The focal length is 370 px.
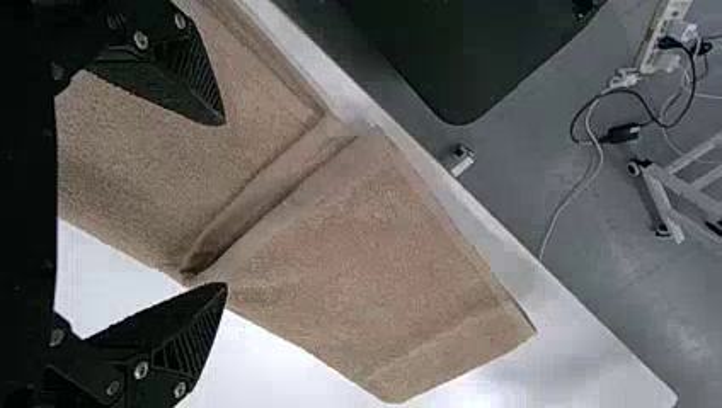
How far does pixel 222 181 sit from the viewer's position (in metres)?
0.230

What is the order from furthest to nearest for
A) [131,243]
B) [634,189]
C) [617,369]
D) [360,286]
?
[634,189], [617,369], [360,286], [131,243]

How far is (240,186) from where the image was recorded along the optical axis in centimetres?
23.5

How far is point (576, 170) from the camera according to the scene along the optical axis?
1318mm

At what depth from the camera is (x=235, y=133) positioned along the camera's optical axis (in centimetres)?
21.7

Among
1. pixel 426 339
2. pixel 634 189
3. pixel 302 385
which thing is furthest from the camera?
pixel 634 189

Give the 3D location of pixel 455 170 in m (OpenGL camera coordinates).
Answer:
(0.267, 0.095, -1.110)

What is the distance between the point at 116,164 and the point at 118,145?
0.013 m

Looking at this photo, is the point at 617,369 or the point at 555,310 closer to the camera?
the point at 555,310

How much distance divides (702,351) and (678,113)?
179.7cm

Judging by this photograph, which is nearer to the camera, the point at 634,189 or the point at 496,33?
the point at 496,33

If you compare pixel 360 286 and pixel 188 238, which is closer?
pixel 188 238

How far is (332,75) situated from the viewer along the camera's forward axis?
0.221 m

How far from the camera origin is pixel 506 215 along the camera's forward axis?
1376 mm

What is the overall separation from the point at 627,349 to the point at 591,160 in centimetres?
101.8

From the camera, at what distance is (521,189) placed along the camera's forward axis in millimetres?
1327

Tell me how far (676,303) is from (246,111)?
242.1 centimetres

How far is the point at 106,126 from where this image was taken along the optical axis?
201 mm

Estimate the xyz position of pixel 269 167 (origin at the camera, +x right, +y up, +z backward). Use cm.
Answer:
(-5.9, 2.2, -22.7)

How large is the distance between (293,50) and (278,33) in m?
0.012

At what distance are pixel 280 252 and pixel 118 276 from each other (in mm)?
129

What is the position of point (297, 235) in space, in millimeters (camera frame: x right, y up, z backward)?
(-47, -22, -248)

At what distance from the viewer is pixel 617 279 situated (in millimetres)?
1698
